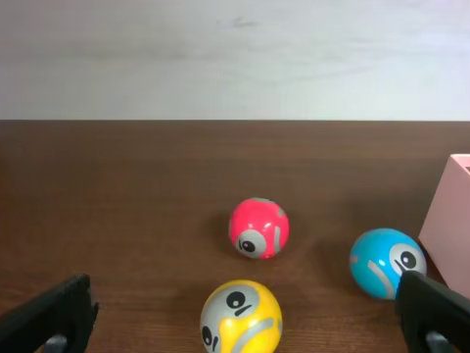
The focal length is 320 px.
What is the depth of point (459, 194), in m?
0.253
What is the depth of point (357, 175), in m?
0.448
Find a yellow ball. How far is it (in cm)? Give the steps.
Position in the image: (242, 315)
Edges: (201, 316), (281, 316)
Size in pixels = 281 − 201 = 80 px
Real size ≈ 5.4 cm
Distance = focal length × real size / size in pixels = 320 × 5.4 / 80 = 21.6 cm
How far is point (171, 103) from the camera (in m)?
0.610
